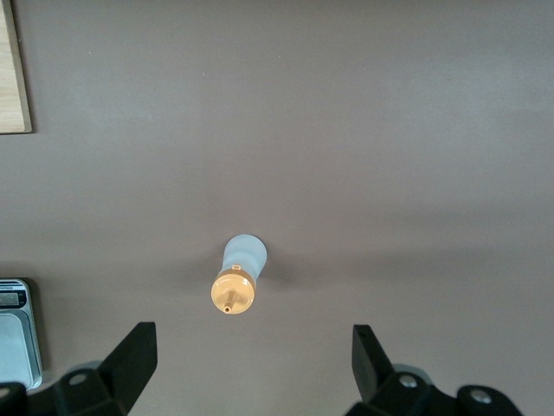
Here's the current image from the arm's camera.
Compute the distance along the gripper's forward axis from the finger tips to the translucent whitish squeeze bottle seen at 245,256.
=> 30.6 cm
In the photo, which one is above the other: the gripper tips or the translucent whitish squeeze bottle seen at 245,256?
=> The translucent whitish squeeze bottle seen at 245,256
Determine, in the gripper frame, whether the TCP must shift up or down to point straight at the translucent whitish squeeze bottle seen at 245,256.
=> Down
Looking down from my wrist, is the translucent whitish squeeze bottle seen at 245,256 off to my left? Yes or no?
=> Yes
